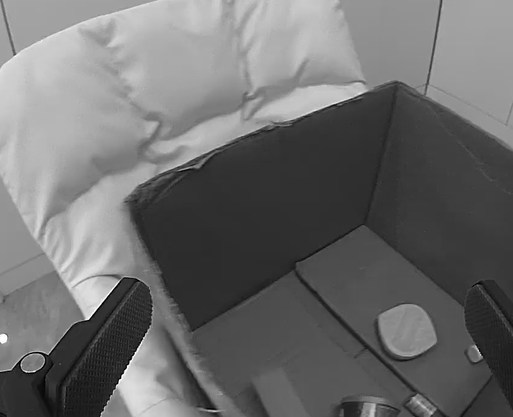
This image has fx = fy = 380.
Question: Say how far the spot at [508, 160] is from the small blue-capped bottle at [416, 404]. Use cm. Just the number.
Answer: 25.1

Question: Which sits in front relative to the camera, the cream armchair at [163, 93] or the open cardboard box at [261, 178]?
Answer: open cardboard box

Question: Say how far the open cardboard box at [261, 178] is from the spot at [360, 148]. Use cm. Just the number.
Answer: 12.5

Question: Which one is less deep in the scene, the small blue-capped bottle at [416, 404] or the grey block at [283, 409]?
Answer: grey block

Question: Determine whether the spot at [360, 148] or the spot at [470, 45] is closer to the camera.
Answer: spot at [360, 148]

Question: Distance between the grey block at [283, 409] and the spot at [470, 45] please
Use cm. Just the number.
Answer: 148.5

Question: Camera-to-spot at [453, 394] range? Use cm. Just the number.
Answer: 31.5

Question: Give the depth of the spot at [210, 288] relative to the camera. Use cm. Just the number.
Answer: 36.7

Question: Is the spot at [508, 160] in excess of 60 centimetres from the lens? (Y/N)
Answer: N

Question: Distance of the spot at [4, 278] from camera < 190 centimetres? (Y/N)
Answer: Y

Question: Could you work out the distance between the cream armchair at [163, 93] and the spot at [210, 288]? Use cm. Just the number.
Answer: 22.8

